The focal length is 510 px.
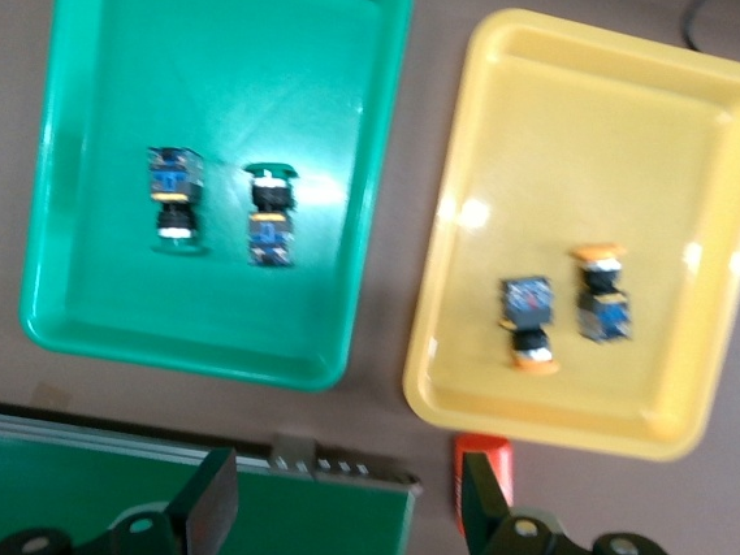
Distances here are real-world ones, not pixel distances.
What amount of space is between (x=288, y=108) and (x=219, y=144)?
0.063m

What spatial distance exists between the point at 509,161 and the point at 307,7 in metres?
0.203

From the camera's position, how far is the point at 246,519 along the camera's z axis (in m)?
0.364

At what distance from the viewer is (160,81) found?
403 mm

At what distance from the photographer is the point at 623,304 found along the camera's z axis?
1.308 ft

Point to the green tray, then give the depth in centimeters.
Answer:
[111, 81], 40.1 centimeters

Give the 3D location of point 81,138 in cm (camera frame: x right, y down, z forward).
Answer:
(-22.6, -10.9, 40.0)

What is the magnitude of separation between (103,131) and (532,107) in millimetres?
346

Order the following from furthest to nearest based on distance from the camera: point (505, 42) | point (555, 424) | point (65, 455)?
point (555, 424) > point (505, 42) > point (65, 455)

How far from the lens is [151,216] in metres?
0.412

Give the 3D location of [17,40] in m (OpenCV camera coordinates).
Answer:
(-0.269, -0.181, 0.396)

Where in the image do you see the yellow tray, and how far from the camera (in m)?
(696,172), 0.426 m

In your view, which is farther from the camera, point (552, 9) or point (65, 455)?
point (552, 9)

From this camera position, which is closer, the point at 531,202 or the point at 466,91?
the point at 466,91

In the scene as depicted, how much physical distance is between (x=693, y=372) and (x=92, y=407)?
1.688 feet

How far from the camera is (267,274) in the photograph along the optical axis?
41.9 cm

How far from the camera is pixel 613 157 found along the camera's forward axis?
0.422 meters

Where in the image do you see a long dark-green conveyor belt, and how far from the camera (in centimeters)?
[307, 536], 36.8 centimeters

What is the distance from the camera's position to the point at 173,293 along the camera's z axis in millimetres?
417

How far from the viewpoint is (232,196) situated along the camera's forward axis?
413mm
